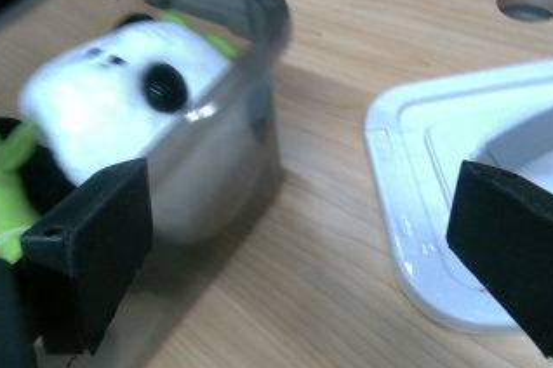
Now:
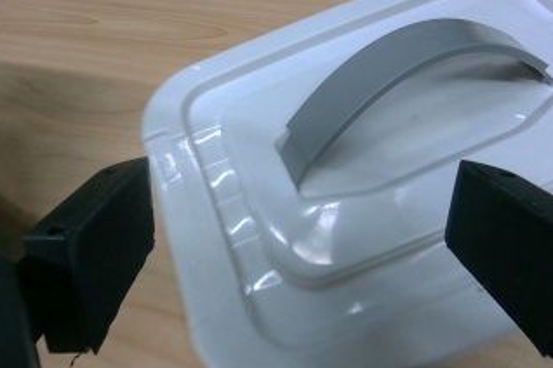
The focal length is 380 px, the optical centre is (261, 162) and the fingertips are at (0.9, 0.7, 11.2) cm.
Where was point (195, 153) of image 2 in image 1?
[405, 149]
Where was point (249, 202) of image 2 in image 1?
[444, 189]
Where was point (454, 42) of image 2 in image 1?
out of view
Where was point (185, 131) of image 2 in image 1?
[398, 131]
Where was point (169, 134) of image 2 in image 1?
[387, 131]
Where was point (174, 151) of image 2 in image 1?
[390, 144]
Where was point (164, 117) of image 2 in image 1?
[383, 118]
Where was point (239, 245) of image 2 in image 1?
[433, 217]
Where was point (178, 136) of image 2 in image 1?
[394, 134]
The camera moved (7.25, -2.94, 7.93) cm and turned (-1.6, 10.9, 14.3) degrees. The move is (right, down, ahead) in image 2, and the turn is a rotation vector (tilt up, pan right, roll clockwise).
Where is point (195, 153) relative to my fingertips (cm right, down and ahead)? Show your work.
Match in image 1: (405, 149)
Lens distortion: small
Corrected for the turn = (405, 149) rotated by (1.6, -10.9, -14.3) degrees = (319, 115)
Parallax in x = 319 - 195 = 124 px
Pixels from centre = 319 - 261 = 58 px
Depth = (focal length · move right - pixels from centre · move ahead) / parallax = (380 · 7.25 - 58 · 7.93) / 124 = (2755 - 459.94) / 124 = 2295.06 / 124 = 18.5 cm
Right of the camera = (x - centre x) · depth / focal length = (195 - 261) · 18.5 / 380 = -3.2 cm
Down from the camera = (y - centre y) · depth / focal length = (153 - 162) · 18.5 / 380 = -0.4 cm
From the fingertips = (right, down, depth) - fingertips = (-3.2, -0.4, 18.5) - (0.9, 0.7, 11.2) = (-4.1, -1.1, 7.3) cm
Would the fingertips close on that exact spot? no
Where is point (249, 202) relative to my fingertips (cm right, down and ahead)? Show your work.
Match in image 1: (444, 189)
Lens distortion: small
Corrected for the turn = (444, 189) rotated by (1.6, -10.9, -14.3) degrees = (362, 143)
Parallax in x = 362 - 249 = 113 px
Pixels from centre = 362 - 261 = 101 px
Depth = (focal length · move right - pixels from centre · move ahead) / parallax = (380 · 7.25 - 101 · 7.93) / 113 = (2755 - 800.93) / 113 = 1954.07 / 113 = 17.3 cm
Right of the camera = (x - centre x) · depth / focal length = (249 - 261) · 17.3 / 380 = -0.5 cm
Down from the camera = (y - centre y) · depth / focal length = (202 - 162) · 17.3 / 380 = 1.8 cm
From the fingertips = (right, down, depth) - fingertips = (-0.5, 1.8, 17.3) - (0.9, 0.7, 11.2) = (-1.4, 1.1, 6.1) cm
Would the fingertips close on that exact spot? no
